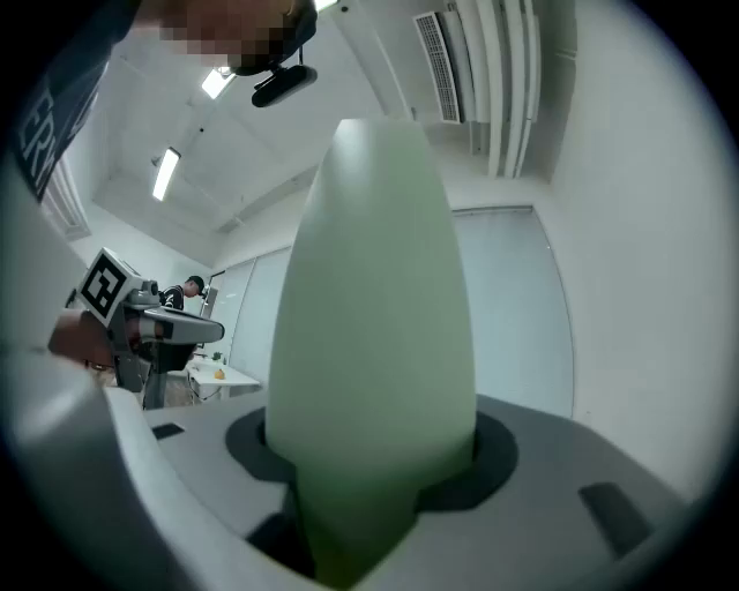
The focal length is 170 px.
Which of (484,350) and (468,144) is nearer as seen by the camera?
(484,350)

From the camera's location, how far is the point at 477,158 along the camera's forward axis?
1486 millimetres

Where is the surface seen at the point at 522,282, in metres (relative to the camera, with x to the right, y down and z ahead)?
(1.008, -0.078, 0.932)

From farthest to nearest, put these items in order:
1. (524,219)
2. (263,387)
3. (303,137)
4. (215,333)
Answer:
(303,137) → (263,387) → (524,219) → (215,333)

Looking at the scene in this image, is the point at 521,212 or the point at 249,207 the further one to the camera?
the point at 249,207

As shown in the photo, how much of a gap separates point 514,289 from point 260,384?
7.514ft

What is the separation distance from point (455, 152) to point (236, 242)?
4266mm

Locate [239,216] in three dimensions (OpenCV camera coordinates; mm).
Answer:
(-2905, -1742, 3192)

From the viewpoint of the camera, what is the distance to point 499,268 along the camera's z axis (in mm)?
1031

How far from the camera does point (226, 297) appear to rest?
7.938ft

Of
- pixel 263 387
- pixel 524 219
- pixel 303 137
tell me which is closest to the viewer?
pixel 524 219

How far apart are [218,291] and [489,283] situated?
398.8cm

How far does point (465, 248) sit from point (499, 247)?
25.0 cm

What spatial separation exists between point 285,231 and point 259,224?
1.187 m

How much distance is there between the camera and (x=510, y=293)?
0.944m

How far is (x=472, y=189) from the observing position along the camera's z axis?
4.463 feet

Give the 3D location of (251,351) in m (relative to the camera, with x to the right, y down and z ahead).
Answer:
(-1.323, 0.644, 1.686)

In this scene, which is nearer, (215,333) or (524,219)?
(215,333)

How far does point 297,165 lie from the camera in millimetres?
2147

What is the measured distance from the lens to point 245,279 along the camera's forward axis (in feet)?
7.635

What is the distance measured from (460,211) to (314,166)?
2180mm

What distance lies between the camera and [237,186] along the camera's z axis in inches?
93.11

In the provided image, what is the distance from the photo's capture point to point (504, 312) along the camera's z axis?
925mm
